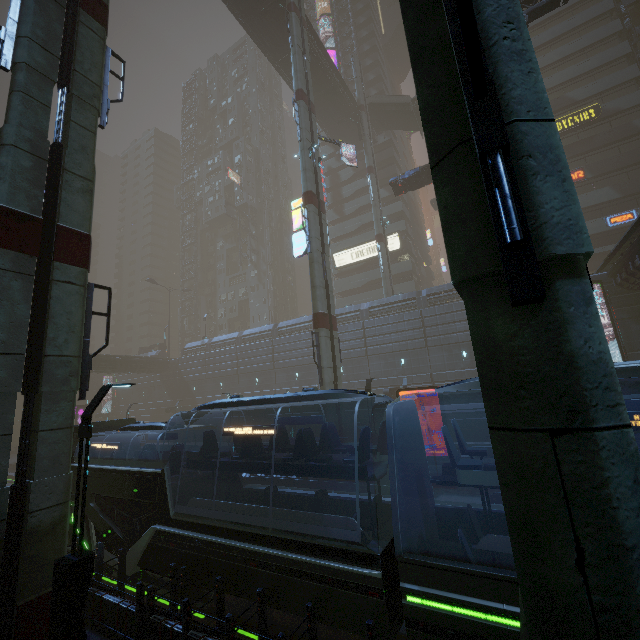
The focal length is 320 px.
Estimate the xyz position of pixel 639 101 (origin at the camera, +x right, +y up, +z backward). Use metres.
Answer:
(31.75, 21.71, -31.80)

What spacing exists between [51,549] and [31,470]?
1.88m

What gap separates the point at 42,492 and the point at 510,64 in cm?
1108

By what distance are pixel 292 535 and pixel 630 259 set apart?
977 inches

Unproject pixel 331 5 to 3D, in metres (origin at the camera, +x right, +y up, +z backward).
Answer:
(2.11, 57.80, -58.81)

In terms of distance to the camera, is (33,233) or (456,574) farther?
(33,233)

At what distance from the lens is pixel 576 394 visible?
5.50 ft

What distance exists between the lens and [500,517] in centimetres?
719

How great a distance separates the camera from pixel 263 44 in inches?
1326

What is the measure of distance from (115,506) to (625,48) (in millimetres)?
55928

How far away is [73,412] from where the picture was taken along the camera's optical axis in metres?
8.42

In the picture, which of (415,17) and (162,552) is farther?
(162,552)

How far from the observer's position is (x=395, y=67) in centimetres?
6016

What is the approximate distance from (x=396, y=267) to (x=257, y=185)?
3719 centimetres

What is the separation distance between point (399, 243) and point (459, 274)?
44.6m

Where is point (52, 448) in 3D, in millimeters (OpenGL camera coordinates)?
(-6586, -3164, -7879)

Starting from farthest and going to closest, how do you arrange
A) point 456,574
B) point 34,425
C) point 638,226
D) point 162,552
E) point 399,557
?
point 638,226 → point 162,552 → point 34,425 → point 399,557 → point 456,574

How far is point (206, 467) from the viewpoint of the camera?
8.81 meters

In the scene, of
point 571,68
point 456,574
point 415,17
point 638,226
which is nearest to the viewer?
point 415,17

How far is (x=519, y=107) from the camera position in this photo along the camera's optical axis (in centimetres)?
200

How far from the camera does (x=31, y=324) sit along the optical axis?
26.2 ft

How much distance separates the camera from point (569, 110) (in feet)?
115

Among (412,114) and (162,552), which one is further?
(412,114)
